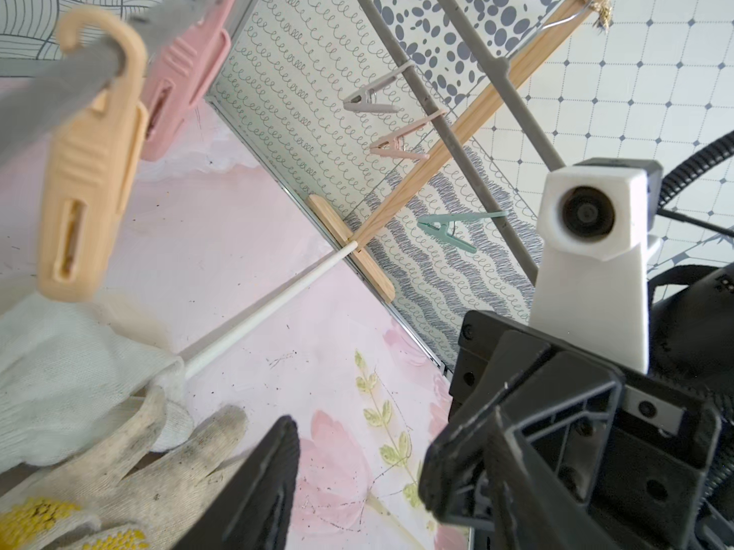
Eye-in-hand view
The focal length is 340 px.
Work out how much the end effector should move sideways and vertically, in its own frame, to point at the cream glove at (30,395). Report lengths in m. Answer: 0.223 left, 0.086 down
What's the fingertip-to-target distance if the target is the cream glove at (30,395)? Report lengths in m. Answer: 0.253
